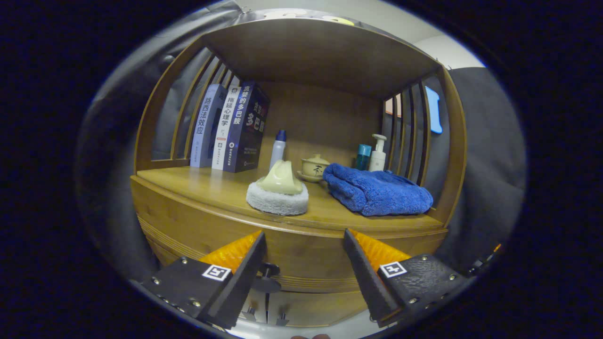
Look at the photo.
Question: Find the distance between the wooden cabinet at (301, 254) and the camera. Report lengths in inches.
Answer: Somewhere near 5.6 in.

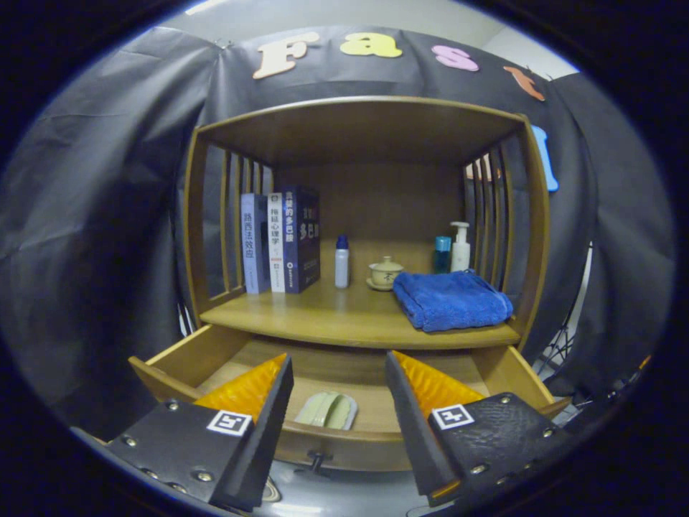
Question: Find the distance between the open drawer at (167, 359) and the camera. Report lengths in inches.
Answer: Somewhere near 9.3 in.

